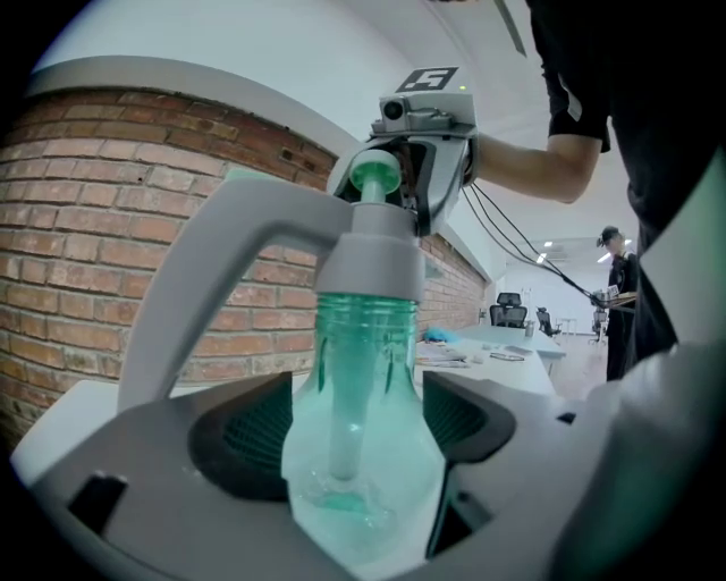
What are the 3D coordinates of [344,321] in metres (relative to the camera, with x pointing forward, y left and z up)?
(0.078, 0.008, -0.014)

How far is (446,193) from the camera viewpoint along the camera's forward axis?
8.2cm

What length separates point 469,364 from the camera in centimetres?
55.1

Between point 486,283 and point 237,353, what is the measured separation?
321.2 cm

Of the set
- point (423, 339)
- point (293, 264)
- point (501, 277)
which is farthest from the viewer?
point (501, 277)

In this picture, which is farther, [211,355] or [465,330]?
[465,330]

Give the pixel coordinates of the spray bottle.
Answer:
[361, 386]

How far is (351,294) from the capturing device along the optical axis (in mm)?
81

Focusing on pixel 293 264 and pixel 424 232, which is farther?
pixel 293 264

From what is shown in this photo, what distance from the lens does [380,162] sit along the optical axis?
9.5 cm

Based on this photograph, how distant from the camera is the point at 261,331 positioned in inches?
14.92

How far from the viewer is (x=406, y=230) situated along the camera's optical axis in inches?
3.54

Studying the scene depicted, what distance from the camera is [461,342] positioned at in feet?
2.956

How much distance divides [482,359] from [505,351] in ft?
0.863

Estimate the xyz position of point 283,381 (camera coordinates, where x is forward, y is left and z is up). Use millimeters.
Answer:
(71, 37, -43)

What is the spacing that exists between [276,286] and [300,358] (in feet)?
0.686

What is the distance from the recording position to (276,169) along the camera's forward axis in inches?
15.21

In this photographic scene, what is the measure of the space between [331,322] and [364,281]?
25mm
